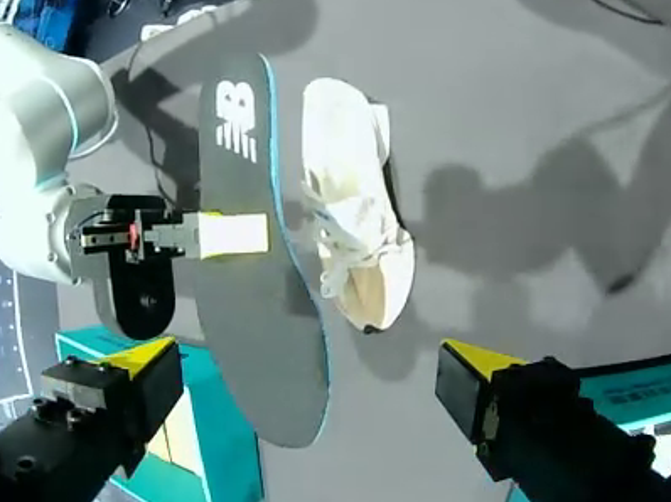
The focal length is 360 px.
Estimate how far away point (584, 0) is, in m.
0.34
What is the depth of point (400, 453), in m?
0.41
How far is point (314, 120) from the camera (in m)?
0.39
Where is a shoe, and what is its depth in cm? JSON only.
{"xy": [365, 248], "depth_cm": 35.1}
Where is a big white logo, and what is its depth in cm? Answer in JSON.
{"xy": [233, 96], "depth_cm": 21.8}
